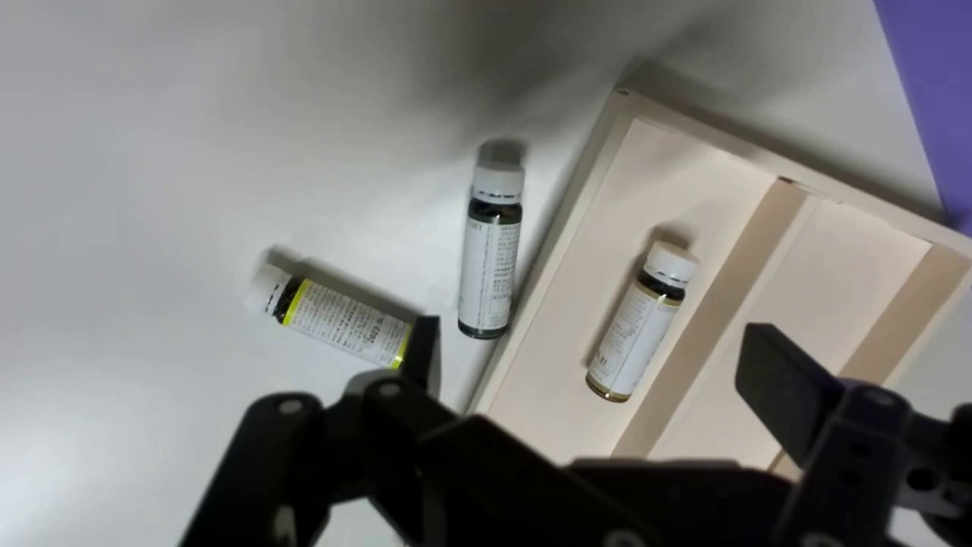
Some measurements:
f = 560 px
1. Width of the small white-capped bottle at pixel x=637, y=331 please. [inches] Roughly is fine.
1 inch wide.
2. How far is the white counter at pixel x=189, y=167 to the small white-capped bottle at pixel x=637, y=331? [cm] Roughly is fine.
Approximately 21 centimeters.
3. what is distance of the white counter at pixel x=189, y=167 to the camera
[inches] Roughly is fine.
The camera is 10 inches from the white counter at pixel x=189, y=167.
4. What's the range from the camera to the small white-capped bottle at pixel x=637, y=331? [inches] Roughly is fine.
Approximately 10 inches.
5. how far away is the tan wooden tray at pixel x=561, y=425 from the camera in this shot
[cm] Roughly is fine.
Somewhere near 30 centimeters.
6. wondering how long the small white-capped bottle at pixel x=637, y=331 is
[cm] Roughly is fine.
Probably 8 centimeters.
